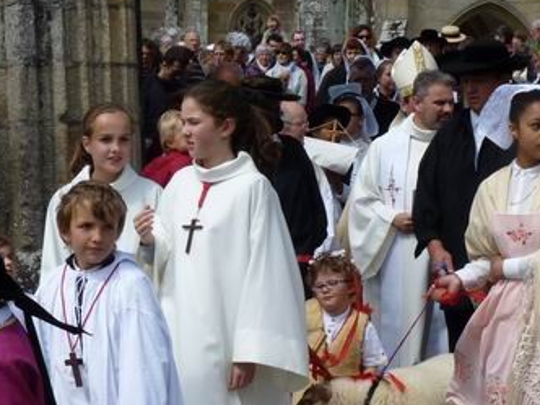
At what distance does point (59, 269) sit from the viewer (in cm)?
475

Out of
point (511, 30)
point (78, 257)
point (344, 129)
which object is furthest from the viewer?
point (511, 30)

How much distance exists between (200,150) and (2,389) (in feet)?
5.50

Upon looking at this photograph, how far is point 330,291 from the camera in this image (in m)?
6.34

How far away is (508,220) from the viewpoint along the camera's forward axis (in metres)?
5.60

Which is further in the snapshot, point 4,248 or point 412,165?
point 412,165

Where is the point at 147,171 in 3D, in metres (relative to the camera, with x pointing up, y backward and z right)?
(0.14, -6.66, -0.56)

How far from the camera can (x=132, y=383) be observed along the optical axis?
4.51 meters

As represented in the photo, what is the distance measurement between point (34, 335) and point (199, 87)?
5.02 feet

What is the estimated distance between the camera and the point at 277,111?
6.69 meters

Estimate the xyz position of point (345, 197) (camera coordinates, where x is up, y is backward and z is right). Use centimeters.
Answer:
(3, -881, 45)

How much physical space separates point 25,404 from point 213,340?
140cm

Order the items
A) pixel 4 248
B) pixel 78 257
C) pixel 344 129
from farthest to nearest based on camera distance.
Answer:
pixel 344 129, pixel 4 248, pixel 78 257

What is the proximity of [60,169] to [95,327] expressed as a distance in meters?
2.88

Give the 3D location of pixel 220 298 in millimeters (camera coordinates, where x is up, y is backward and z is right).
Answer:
(-342, -5187, -177)

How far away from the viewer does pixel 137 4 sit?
310 inches

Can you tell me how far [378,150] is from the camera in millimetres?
7341

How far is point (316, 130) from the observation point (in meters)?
8.93

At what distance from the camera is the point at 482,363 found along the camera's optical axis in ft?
18.7

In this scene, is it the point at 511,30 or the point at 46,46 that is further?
the point at 511,30

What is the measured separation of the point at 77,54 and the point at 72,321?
9.82 feet

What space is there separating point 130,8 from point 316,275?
2007 mm

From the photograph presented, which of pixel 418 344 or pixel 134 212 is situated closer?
pixel 134 212
